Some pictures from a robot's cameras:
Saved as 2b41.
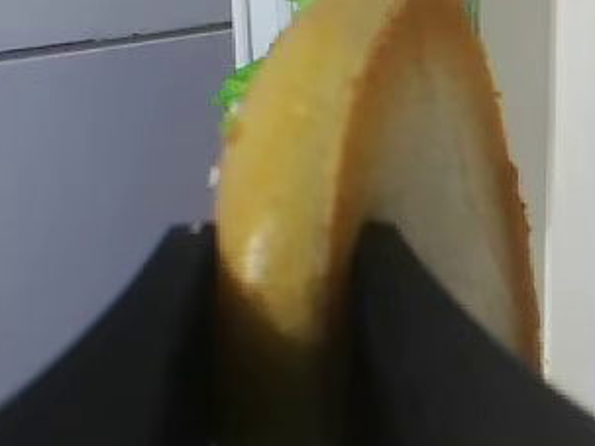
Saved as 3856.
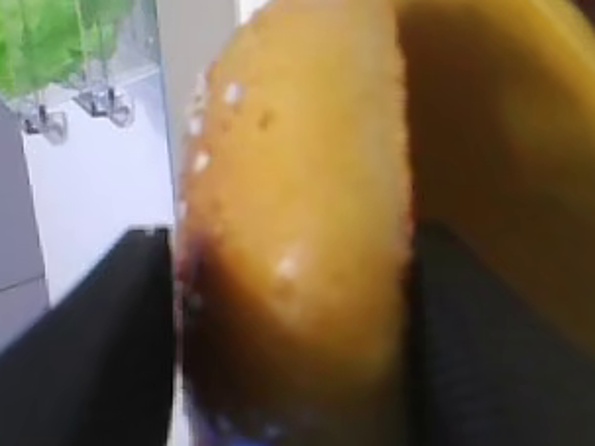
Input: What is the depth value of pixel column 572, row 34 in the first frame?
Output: around 0.333 meters
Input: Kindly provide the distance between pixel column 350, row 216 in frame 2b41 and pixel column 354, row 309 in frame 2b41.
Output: around 0.010 meters
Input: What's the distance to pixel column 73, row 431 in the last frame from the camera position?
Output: around 0.075 meters
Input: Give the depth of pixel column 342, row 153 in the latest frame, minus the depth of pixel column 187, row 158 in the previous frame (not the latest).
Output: -0.861 meters
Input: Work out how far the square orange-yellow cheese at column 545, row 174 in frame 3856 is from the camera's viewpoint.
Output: around 0.140 meters
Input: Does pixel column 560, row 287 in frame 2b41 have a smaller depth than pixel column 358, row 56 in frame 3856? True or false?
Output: false
